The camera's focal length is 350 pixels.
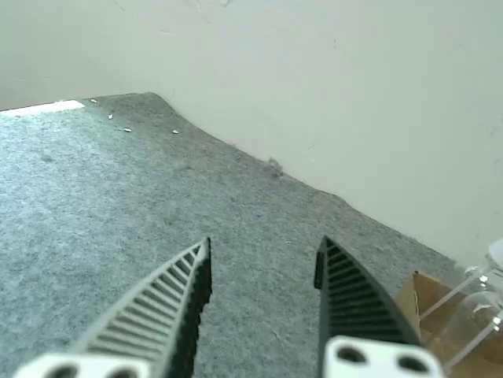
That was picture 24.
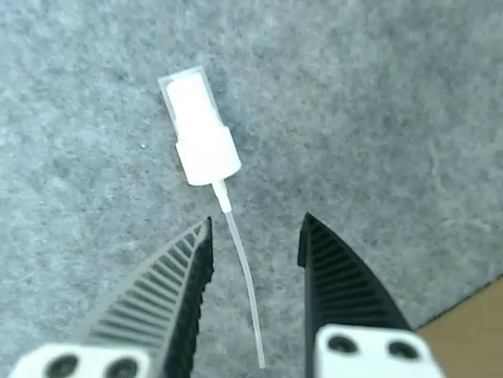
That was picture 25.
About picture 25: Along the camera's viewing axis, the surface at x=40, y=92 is 14.2cm out.
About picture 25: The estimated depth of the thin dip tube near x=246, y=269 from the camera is 17.3cm.
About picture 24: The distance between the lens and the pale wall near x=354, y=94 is 43.5cm.
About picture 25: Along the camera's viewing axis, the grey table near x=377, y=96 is 15.2cm out.
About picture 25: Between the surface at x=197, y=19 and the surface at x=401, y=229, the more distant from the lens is the surface at x=401, y=229.
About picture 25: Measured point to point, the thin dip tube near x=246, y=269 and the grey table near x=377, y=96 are 9.9cm apart.
